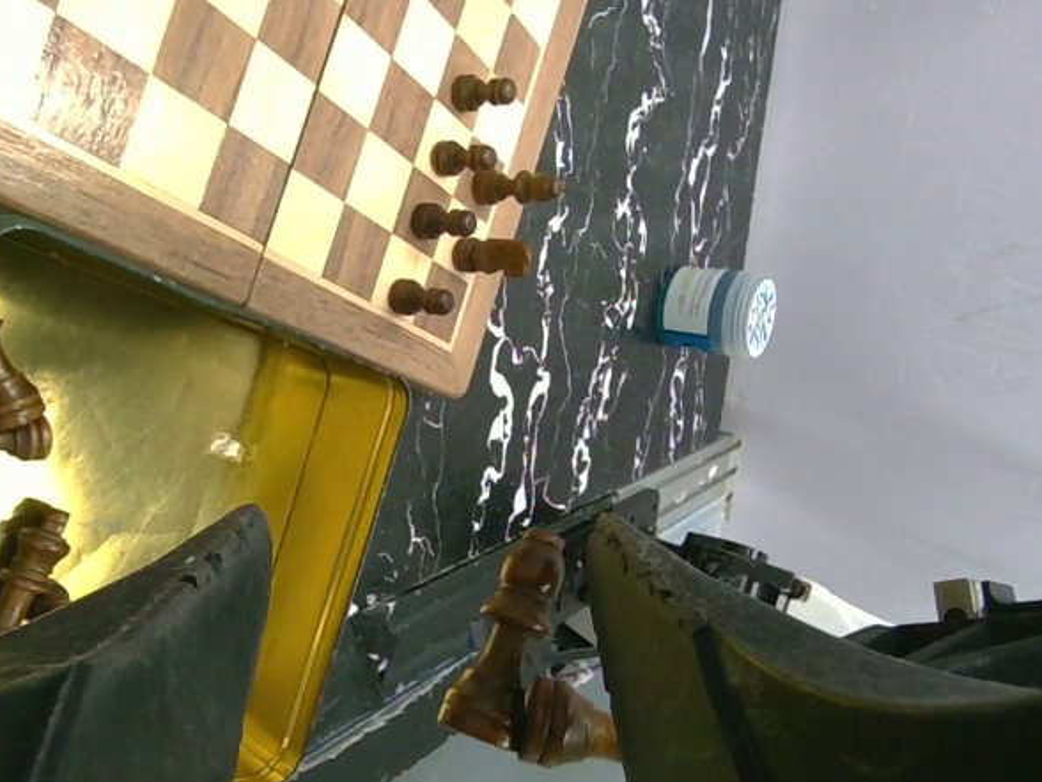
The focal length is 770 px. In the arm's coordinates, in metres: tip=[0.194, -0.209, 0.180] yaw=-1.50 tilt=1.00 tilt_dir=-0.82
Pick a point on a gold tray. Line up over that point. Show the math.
Gold tray: at (215, 417)
Going straight down, the gripper lands at: (42, 387)
Gap right in the image ≈ 0.063 m
Gap up in the image ≈ -0.026 m
Image right, in the arm's axes = (cos(yaw), sin(yaw)) = (cos(-1.50), sin(-1.50)) = (0.071, -0.997)
Image up, in the arm's axes = (-sin(yaw), cos(yaw)) = (0.997, 0.071)
Move = gap right · image right + gap up · image up = 0.063 · (0.071, -0.997) + (-0.026) · (0.997, 0.071) = (-0.021, -0.065) m
Target = tip + move = (0.194, -0.209) + (-0.021, -0.065) = (0.173, -0.274) m
Distance to move = √((-0.021)² + (-0.065)²) = 0.068 m
Lined up already (within 0.02 m)? 0.068 ≥ 0.02, so no
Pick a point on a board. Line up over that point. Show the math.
Board: at (209, 132)
Going straight down, the gripper lands at: (42, 387)
Gap right in the image ≈ 0.056 m
Gap up in the image ≈ 0.078 m
Image right, in the arm's axes = (cos(yaw), sin(yaw)) = (cos(-1.50), sin(-1.50)) = (0.071, -0.997)
Image up, in the arm's axes = (-sin(yaw), cos(yaw)) = (0.997, 0.071)
Move = gap right · image right + gap up · image up = 0.056 · (0.071, -0.997) + 0.078 · (0.997, 0.071) = (0.082, -0.050) m
Target = tip + move = (0.194, -0.209) + (0.082, -0.050) = (0.276, -0.259) m
Distance to move = √(0.082² + (-0.050)²) = 0.096 m
Lined up already (within 0.02 m)? 0.096 ≥ 0.02, so no
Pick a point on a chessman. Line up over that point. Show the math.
Chessman: at (6, 426)
Going straight down, the gripper lands at: (42, 387)
Gap right in the image ≈ -0.018 m
Gap up in the image ≈ -0.006 m
Image right, in the arm's axes = (cos(yaw), sin(yaw)) = (cos(-1.50), sin(-1.50)) = (0.071, -0.997)
Image up, in the arm's axes = (-sin(yaw), cos(yaw)) = (0.997, 0.071)
Move = gap right · image right + gap up · image up = -0.018 · (0.071, -0.997) + (-0.006) · (0.997, 0.071) = (-0.007, 0.018) m
Target = tip + move = (0.194, -0.209) + (-0.007, 0.018) = (0.187, -0.191) m
Distance to move = √((-0.007)² + 0.018²) = 0.019 m
Lined up already (within 0.02 m)? 0.019 < 0.02, so yes
